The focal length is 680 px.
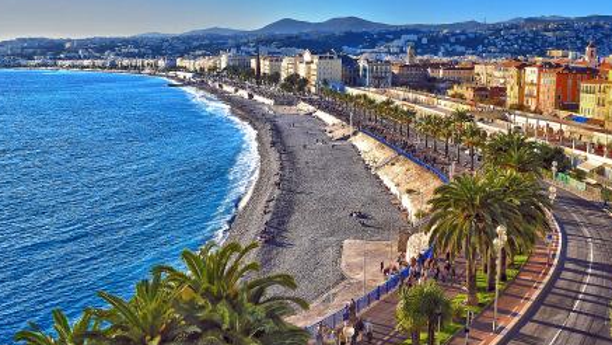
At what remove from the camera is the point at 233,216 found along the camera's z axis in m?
66.1

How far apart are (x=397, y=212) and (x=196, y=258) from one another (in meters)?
48.6

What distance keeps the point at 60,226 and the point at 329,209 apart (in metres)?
25.4

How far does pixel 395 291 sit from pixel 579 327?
9261 mm

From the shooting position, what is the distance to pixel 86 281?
4839 cm

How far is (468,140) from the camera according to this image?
230 feet

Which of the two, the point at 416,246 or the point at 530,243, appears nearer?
the point at 530,243

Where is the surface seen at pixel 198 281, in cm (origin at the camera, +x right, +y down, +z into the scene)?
(-292, 294, 1856)

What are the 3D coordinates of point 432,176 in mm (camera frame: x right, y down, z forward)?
(13240, 367, 71010)

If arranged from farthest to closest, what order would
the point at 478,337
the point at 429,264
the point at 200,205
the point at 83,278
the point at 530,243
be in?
the point at 200,205 → the point at 83,278 → the point at 429,264 → the point at 530,243 → the point at 478,337

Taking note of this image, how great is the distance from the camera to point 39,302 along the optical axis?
44626 mm

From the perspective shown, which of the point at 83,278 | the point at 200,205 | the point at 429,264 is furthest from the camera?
the point at 200,205

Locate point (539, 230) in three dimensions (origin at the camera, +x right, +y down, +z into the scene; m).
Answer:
(11.81, 2.93, 34.12)

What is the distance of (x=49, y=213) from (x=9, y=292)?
2299 centimetres

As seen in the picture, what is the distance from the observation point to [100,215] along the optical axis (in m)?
67.9

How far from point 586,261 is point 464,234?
10.1m

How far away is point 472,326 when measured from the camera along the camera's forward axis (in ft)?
95.5

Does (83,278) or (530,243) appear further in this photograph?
(83,278)

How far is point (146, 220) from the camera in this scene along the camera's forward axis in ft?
215

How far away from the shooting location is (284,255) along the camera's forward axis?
2069 inches

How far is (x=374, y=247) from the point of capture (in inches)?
2116

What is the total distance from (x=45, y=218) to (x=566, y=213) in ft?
157

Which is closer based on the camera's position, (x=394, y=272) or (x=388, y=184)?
(x=394, y=272)
